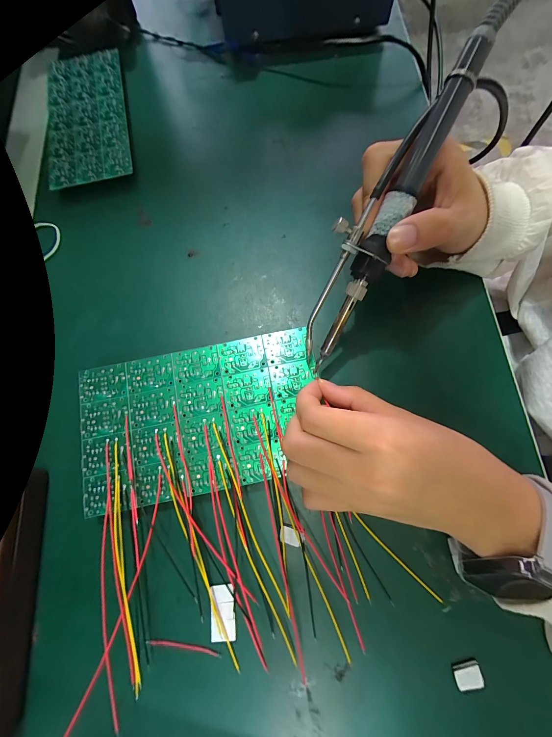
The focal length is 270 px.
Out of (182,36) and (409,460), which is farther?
(182,36)

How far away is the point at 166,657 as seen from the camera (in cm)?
17.0

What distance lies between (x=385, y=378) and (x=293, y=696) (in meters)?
0.209

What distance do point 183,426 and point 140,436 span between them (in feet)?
0.100

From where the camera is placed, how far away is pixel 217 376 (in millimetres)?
203

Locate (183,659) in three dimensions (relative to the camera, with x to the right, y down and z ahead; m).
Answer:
(-0.058, 0.180, 0.170)

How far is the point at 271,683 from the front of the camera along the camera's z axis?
168 millimetres

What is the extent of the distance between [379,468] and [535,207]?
0.211 meters

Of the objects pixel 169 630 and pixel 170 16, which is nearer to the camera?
pixel 169 630

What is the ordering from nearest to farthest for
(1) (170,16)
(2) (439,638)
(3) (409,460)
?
(3) (409,460), (2) (439,638), (1) (170,16)

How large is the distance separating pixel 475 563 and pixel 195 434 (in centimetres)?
18.3

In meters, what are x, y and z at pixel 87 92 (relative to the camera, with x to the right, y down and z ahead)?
(-0.192, -0.281, 0.281)

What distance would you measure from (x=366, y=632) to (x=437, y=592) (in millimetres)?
51

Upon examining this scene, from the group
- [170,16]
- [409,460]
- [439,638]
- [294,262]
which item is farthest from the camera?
[170,16]

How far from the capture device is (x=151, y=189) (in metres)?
0.264

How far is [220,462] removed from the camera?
0.617 feet

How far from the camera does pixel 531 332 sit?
234 mm

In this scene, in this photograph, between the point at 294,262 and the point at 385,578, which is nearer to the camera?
the point at 385,578

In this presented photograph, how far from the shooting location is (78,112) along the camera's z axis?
27.4 cm

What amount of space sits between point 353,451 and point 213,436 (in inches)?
3.85

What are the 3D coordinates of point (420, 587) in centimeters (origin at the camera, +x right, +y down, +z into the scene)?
(9.2, 14.0, 17.5)

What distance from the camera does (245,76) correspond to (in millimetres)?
296

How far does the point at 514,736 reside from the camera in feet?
0.506
